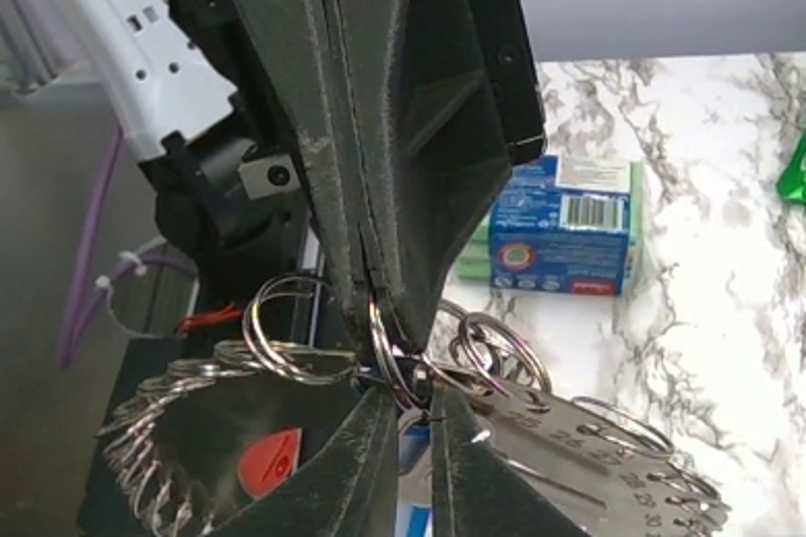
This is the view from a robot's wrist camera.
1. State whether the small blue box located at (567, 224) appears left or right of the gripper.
Right.
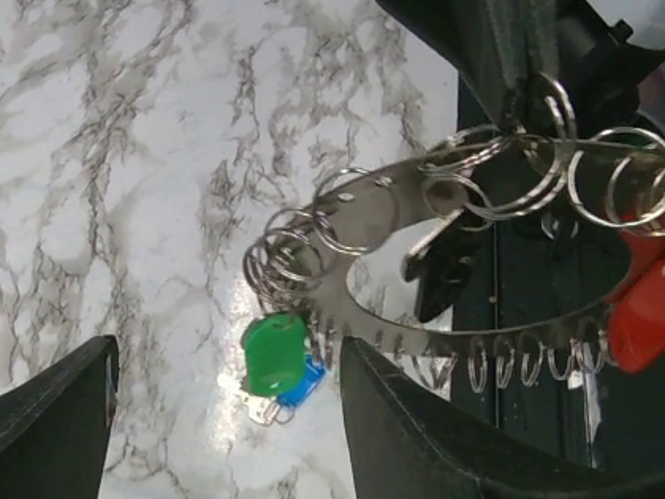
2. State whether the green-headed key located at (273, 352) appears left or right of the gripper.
Right.
